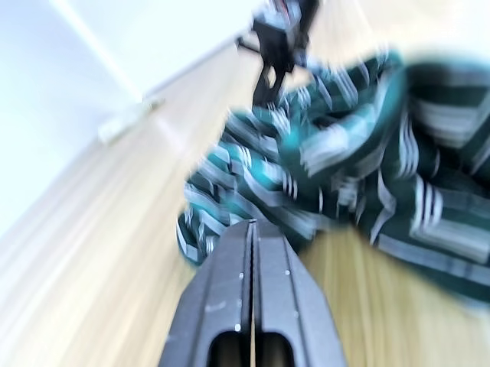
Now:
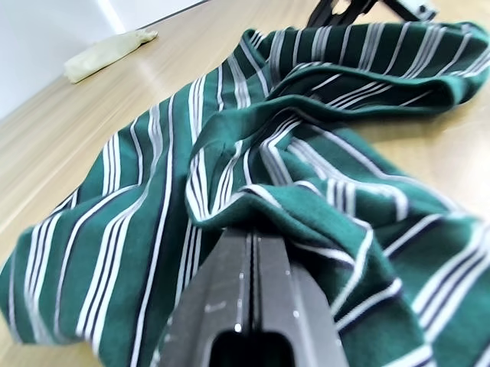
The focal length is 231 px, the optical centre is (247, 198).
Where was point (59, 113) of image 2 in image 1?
[99, 168]
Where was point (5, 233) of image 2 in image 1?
[76, 247]
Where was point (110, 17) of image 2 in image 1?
[128, 90]
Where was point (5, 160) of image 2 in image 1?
[64, 206]
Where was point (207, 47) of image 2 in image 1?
[199, 104]
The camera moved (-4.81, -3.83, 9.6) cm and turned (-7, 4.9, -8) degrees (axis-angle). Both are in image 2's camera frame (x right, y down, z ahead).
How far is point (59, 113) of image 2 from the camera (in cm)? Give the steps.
Match in image 1: (99, 168)
Lens distortion: small
Without the rotation = (99, 168) rotated by (7, -4.9, 8) degrees = (73, 112)
Shift in x = 73 − 59 = 14 px
Pixels from centre = 73 − 247 = -174 px
Depth = (focal length × move right − pixels from centre × move ahead) / shift = (231 × (-4.81) − (-174) × 9.6) / 14 = (-1111.11 − (-1670.4)) / 14 = 559.29 / 14 = 39.9 cm
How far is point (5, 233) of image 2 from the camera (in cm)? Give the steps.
Match in image 1: (76, 247)
Lens distortion: small
Without the rotation = (76, 247) rotated by (7, -4.9, 8) degrees = (42, 194)
Shift in y = 194 − 233 = -39 px
Pixels from centre = 194 − 198 = -4 px
Depth = (focal length × move down − pixels from centre × move ahead) / shift = (231 × (-3.83) − (-4) × 9.6) / (-39) = (-884.73 − (-38.4)) / (-39) = -846.33 / (-39) = 21.7 cm
